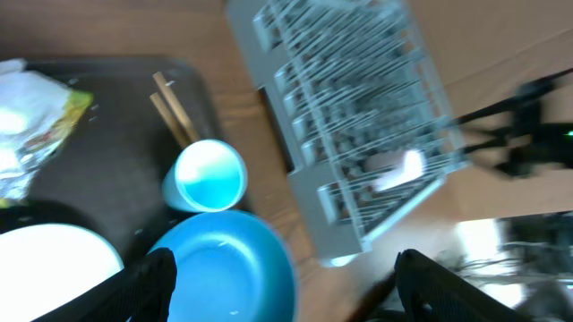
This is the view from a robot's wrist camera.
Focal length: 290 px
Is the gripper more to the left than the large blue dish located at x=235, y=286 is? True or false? False
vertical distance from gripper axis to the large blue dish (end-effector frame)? Moving 0.239 m down aligns it.
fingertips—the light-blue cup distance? The gap is 0.277 m.
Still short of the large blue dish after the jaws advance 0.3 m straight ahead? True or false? False
